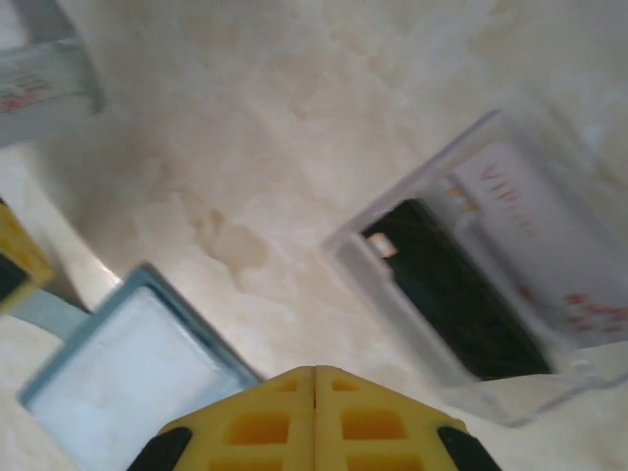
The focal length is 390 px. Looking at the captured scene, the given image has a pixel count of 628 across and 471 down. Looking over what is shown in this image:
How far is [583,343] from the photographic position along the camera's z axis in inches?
6.13

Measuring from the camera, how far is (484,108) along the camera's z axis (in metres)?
0.191

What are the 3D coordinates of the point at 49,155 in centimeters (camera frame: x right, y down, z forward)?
(-14.5, -4.6, 20.9)

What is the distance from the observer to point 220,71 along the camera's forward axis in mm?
200

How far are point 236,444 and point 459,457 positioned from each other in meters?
0.036

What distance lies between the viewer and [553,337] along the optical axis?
157 mm

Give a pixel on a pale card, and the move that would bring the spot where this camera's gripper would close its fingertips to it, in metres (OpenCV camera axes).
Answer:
(549, 235), offset (0.087, -0.037, 0.049)

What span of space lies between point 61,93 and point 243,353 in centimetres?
14.4

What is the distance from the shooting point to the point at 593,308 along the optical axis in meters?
0.147

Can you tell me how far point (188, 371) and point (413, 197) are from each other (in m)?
0.141

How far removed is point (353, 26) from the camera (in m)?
0.195

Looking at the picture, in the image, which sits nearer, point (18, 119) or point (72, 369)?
point (18, 119)

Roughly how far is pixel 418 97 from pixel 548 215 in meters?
0.089

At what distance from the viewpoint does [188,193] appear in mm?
203

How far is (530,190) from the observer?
138 mm

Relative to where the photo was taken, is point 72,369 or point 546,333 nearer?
point 546,333

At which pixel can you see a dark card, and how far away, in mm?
[451,294], 156 mm

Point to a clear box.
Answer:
(496, 392)

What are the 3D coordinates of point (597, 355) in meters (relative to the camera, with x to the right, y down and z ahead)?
(0.141, 0.058, 0.190)

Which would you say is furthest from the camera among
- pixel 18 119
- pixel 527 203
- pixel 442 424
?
pixel 527 203
